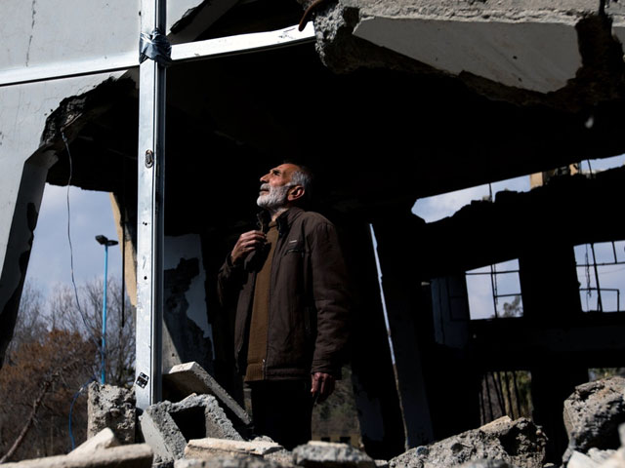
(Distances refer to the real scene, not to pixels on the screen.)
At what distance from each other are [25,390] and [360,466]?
2350cm

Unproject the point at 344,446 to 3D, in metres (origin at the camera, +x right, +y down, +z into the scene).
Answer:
(0.10, 0.66, 2.21)

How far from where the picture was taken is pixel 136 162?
6.11 m

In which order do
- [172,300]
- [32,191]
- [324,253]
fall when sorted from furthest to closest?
[172,300] → [32,191] → [324,253]

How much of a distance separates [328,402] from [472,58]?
74.6 feet

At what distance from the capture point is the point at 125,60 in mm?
4009

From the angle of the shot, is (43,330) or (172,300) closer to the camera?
(172,300)

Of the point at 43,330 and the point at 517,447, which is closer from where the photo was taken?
the point at 517,447

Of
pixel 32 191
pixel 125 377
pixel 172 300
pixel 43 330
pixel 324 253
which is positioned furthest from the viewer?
pixel 43 330

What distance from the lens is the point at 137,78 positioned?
13.3ft

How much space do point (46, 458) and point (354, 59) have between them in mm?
2532

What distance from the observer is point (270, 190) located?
12.9ft

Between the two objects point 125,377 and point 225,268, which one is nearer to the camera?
point 225,268

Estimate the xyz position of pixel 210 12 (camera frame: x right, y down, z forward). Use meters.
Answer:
(-0.58, -1.26, 4.02)

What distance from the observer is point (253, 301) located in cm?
365

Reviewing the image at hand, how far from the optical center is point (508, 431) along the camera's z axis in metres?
3.51

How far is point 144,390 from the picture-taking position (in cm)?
344

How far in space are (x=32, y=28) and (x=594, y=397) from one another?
3.72m

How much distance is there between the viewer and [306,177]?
13.0ft

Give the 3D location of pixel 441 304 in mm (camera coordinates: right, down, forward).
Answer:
(2139, 1172, 11847)

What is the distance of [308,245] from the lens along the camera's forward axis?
350 cm

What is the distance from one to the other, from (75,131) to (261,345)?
1747 millimetres

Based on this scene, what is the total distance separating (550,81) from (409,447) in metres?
5.11
